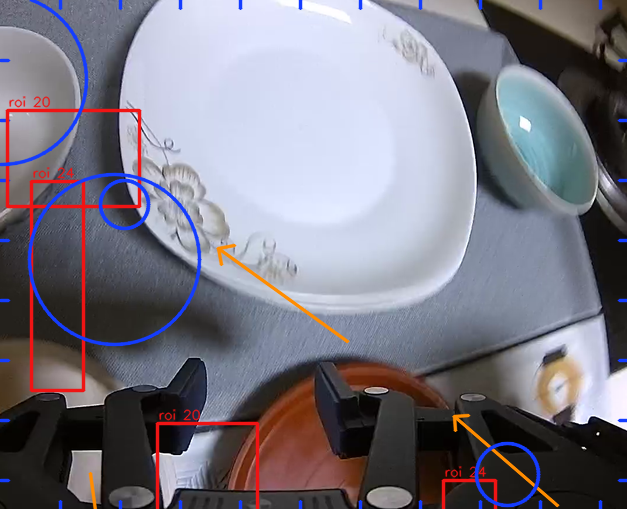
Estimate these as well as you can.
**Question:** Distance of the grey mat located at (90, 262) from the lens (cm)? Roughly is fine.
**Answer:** 20 cm

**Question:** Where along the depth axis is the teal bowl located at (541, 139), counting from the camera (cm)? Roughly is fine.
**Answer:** 34 cm

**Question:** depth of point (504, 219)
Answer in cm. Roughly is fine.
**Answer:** 31 cm

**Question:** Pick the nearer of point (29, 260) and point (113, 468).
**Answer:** point (113, 468)

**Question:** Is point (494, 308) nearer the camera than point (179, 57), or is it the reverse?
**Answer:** point (179, 57)

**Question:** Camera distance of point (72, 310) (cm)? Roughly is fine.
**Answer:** 19 cm

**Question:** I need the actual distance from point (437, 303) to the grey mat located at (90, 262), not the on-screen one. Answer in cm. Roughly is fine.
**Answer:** 20 cm

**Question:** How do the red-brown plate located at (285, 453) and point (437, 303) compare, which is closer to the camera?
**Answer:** the red-brown plate located at (285, 453)

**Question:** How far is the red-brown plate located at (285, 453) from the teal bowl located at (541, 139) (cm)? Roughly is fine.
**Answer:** 32 cm

